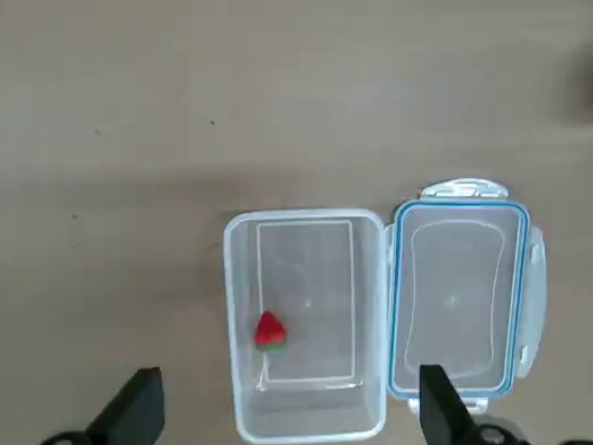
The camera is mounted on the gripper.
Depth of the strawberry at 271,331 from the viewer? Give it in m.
0.42 metres

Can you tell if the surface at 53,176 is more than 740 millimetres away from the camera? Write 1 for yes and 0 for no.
0

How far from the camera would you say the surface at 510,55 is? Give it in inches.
15 inches

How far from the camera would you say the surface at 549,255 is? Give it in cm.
41 centimetres

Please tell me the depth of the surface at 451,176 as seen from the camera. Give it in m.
0.40 metres

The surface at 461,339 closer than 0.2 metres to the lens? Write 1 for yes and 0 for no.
0

